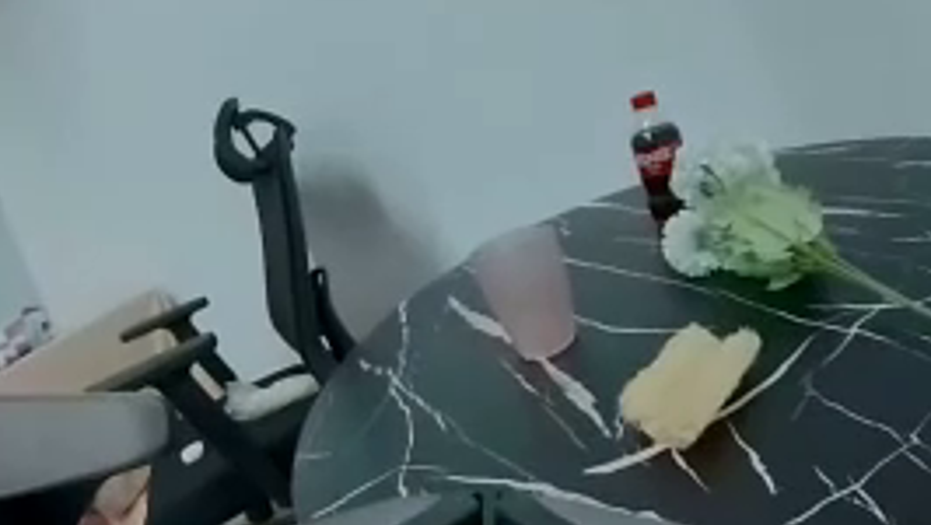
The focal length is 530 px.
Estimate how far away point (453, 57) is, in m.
1.115
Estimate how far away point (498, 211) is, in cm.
120.0
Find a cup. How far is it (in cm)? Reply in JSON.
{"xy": [519, 271], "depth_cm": 42.0}
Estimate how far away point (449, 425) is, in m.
0.395
